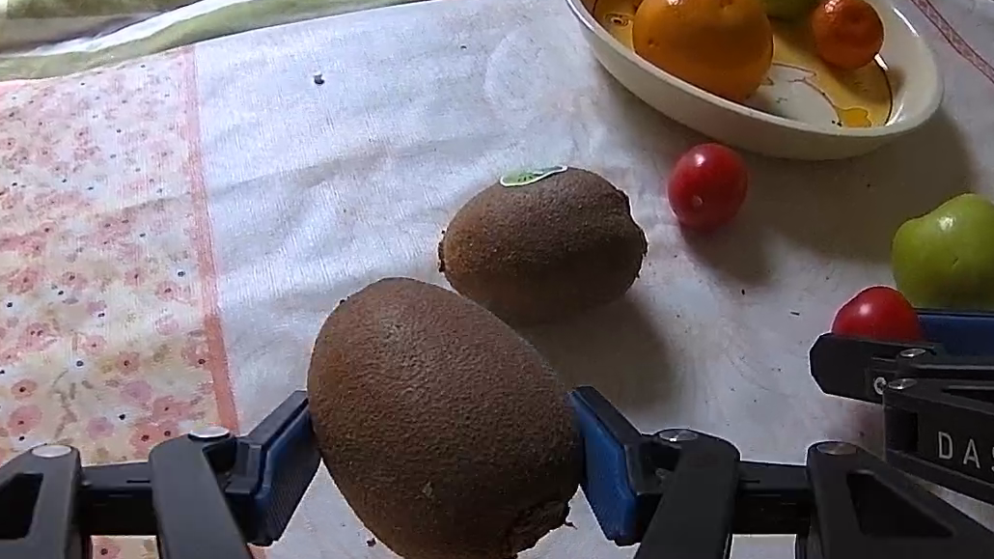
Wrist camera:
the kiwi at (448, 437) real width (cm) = 5
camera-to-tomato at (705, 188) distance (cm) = 25
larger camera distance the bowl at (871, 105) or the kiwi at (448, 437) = bowl
